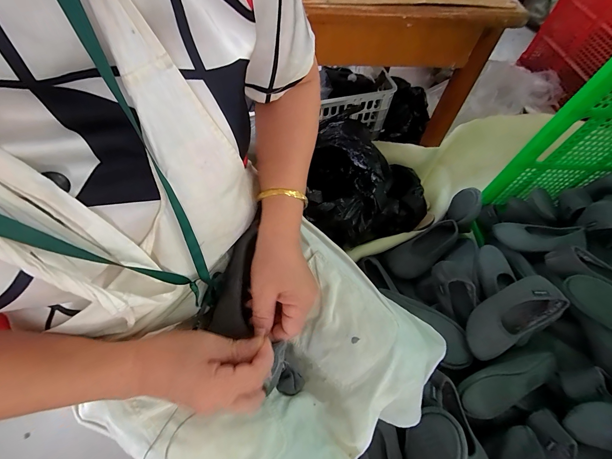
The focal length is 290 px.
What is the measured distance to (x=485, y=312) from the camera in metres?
0.641

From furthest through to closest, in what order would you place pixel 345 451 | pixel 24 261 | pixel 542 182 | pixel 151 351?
pixel 542 182 > pixel 345 451 > pixel 151 351 > pixel 24 261

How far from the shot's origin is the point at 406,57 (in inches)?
23.60

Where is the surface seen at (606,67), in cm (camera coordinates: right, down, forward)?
(62.8, -33.9, 60.2)

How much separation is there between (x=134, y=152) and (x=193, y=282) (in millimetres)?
141

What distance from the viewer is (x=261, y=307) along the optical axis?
0.298 metres

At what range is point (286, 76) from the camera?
0.976 ft

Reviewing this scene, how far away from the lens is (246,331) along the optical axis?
32.3cm

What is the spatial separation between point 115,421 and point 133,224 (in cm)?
25.7

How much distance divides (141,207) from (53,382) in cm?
18.2

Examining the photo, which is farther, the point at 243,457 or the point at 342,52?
the point at 342,52

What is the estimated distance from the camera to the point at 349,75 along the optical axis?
94.8 centimetres

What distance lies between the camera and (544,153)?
74.1cm

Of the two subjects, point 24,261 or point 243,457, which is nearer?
point 24,261

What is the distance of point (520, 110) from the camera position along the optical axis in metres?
1.143

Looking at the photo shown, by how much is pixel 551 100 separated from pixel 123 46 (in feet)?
5.281

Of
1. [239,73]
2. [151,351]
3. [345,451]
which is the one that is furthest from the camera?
[345,451]

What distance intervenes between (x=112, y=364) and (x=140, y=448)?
124 mm

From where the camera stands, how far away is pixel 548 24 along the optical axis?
4.323ft

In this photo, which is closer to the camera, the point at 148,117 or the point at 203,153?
the point at 148,117

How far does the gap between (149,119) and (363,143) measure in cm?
59.7

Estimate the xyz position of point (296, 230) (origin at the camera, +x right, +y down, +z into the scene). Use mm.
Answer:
(-11, 1, 324)

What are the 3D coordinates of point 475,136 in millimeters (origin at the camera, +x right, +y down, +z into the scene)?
(690, -381, 1172)
